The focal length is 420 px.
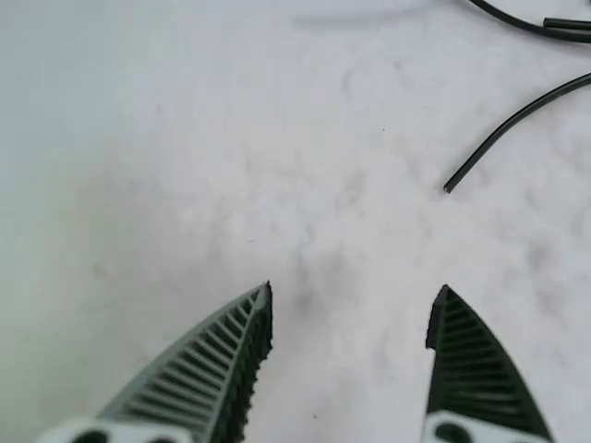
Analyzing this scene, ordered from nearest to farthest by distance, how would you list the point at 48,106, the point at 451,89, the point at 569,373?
the point at 569,373 → the point at 451,89 → the point at 48,106

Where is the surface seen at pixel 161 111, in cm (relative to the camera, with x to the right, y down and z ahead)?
(-5.3, -4.5, 17.9)

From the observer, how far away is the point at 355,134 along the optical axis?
0.536 ft

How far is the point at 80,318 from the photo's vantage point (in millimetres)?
169

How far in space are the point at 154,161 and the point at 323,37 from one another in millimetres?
86

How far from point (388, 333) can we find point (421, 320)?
0.49 inches

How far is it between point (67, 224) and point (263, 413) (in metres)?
0.11

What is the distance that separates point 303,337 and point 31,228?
0.406ft

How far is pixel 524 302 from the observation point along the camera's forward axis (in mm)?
144

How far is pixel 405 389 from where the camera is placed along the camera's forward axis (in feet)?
0.48

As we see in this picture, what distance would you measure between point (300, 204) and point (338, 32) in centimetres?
7.2

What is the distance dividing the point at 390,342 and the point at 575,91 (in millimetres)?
113

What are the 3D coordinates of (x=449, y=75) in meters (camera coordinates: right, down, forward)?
(0.062, -0.054, 0.161)

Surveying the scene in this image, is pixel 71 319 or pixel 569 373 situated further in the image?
pixel 71 319

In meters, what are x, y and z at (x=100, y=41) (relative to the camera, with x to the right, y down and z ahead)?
(-0.083, -0.078, 0.189)

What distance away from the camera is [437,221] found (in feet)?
0.50

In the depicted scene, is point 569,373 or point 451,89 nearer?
point 569,373

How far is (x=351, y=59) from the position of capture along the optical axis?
16.8 centimetres

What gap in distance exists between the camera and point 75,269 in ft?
0.57

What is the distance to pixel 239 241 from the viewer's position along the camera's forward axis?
0.16 metres

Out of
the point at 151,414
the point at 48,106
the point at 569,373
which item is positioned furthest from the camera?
the point at 48,106

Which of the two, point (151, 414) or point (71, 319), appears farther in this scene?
point (71, 319)

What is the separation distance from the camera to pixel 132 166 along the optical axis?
6.95 inches
